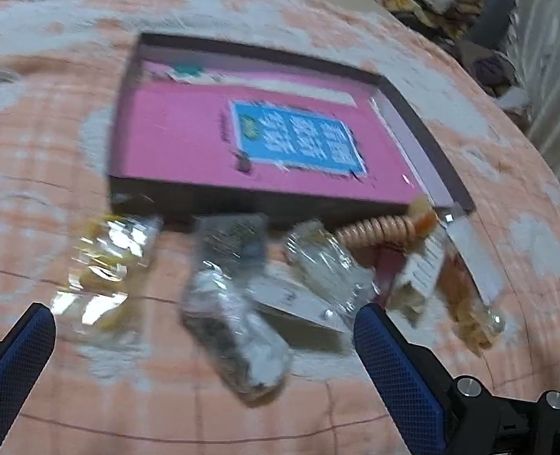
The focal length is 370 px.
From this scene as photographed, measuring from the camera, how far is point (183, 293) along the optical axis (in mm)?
206

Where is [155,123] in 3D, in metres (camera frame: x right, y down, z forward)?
(-0.103, -0.089, 0.287)

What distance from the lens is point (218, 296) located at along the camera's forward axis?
0.19 metres

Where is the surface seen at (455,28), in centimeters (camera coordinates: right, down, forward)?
(99.2, -100.4, 157.9)

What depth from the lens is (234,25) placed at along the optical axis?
490 mm

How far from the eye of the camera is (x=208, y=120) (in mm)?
310

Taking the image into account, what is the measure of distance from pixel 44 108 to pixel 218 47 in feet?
0.65

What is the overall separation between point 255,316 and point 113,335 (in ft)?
0.26

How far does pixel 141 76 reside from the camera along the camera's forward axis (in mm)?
328

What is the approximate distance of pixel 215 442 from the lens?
0.17 meters

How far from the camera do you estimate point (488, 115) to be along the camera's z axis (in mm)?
586

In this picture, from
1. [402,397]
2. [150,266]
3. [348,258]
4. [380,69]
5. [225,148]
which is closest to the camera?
[402,397]

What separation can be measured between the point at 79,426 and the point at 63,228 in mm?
122

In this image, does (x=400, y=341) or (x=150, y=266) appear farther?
(x=150, y=266)

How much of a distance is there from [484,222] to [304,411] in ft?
0.93

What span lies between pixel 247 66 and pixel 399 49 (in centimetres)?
45.3

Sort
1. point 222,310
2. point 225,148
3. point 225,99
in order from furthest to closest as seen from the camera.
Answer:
point 225,99 > point 225,148 > point 222,310

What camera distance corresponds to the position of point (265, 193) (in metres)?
0.22

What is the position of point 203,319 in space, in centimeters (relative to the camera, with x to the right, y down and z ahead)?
(-4.0, 5.1, 19.2)

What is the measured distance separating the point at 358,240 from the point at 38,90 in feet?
1.01

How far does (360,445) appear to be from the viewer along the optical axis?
0.19 metres

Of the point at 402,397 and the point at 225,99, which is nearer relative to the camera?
the point at 402,397

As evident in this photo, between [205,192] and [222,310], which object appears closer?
[222,310]
